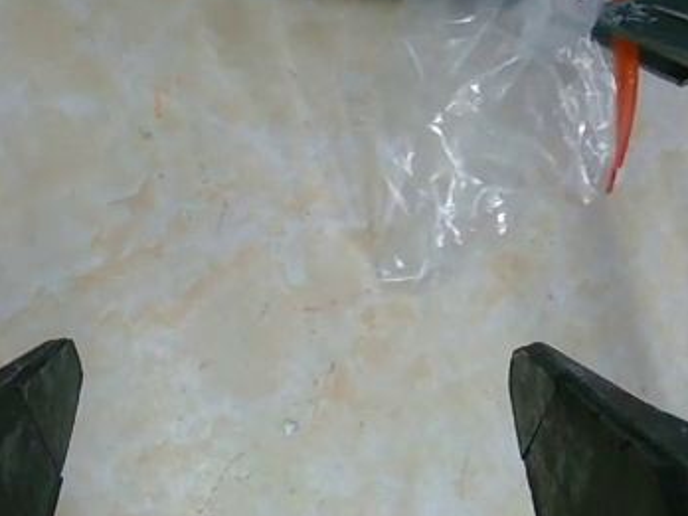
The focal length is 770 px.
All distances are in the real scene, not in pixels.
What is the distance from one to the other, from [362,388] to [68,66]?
0.24 m

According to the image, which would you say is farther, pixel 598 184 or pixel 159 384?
pixel 598 184

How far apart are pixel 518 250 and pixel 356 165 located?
144mm

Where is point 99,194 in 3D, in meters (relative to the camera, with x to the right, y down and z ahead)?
(-0.122, -0.032, 0.380)

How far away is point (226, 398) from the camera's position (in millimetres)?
403

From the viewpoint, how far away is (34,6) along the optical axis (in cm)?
37.5

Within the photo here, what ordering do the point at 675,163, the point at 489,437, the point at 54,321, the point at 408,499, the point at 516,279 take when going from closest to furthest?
the point at 54,321
the point at 408,499
the point at 489,437
the point at 516,279
the point at 675,163

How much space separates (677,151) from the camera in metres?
0.69

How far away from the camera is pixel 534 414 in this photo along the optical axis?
13.7 centimetres

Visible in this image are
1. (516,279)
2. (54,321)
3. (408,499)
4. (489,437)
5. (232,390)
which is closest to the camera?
(54,321)

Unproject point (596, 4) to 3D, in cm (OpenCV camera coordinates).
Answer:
(16.8, -16.9, 52.7)

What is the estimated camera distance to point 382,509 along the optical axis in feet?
1.47

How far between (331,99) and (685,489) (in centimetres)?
41.0

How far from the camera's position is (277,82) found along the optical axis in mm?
454

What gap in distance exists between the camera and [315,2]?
0.48m

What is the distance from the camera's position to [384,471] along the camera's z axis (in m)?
0.45

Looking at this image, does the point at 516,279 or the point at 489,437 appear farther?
the point at 516,279

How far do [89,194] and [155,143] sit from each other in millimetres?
47

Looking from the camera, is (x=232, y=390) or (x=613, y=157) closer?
(x=232, y=390)

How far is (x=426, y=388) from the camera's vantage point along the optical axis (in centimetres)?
48.2

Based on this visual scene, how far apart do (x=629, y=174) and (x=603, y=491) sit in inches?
22.64

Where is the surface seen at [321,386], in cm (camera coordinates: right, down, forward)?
(-1.3, 7.3, 43.8)

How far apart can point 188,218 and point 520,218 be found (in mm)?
256
